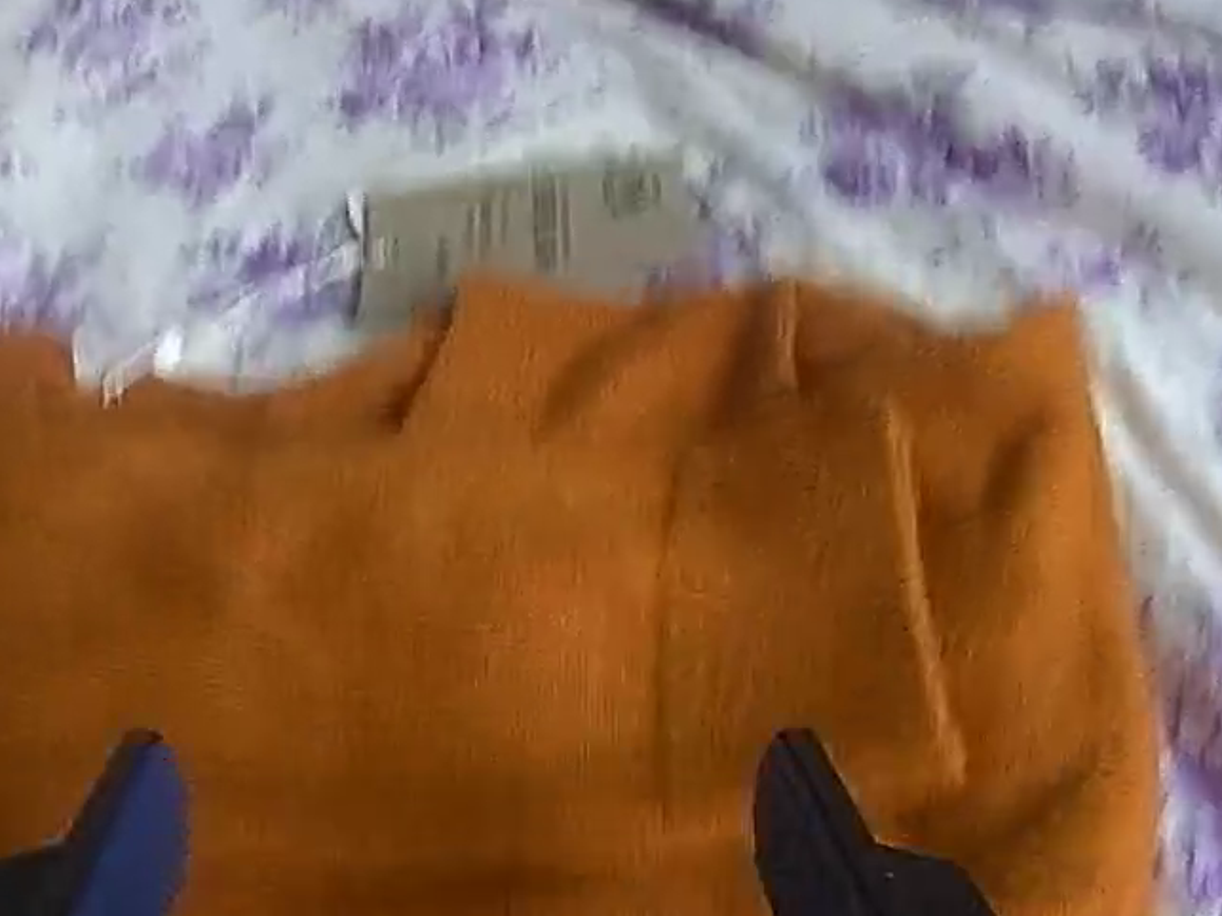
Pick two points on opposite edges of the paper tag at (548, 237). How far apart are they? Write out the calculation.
True span ≈ 8.4 cm
Edges: (364, 263), (699, 216)
Apparent span = √((699 − 364)² + (263 − 216)²) = 338 px
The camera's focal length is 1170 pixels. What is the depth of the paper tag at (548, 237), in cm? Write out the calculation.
Distance from the camera = focal length × true span / apparent span = 1170 × 8.4 / 338 = 29.1 cm
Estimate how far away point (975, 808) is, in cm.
14.4
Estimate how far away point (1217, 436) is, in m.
0.193
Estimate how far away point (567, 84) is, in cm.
33.2
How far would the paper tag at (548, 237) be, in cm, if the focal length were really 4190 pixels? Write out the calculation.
Distance from the camera = focal length × true span / apparent span = 4190 × 8.4 / 338 = 104.1 cm
